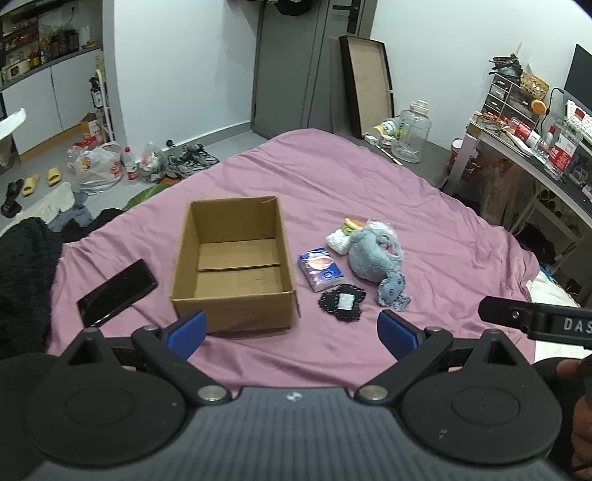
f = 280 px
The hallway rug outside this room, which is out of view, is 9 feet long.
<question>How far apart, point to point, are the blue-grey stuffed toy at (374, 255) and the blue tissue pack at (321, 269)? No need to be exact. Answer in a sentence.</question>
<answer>The direct distance between the blue-grey stuffed toy at (374, 255) and the blue tissue pack at (321, 269) works out to 9 cm.</answer>
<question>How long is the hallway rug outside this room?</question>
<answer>9 feet</answer>
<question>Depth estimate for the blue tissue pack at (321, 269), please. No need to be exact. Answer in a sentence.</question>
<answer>From the viewpoint of this photo, the blue tissue pack at (321, 269) is 43 cm away.</answer>
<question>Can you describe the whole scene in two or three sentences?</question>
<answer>A surface draped in a pink sheet holds an open cardboard box, a dark flat device, a blue packet, a black cloth-like item and a blue-grey plush toy. Shoes, bags and bottles lie on the floor to the left, and a crowded desk stands to the right. Black gripper parts with blue pads fill the foreground.</answer>
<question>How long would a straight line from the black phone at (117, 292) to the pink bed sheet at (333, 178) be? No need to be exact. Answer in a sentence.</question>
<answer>Measured point to point, the black phone at (117, 292) and the pink bed sheet at (333, 178) are 54 cm apart.</answer>
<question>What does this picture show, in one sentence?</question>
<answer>A dark robotic gripper reaches toward a pink-covered surface holding an open box, a plush toy and a few small items in a cluttered room.</answer>
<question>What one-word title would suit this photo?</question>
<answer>Clutter</answer>
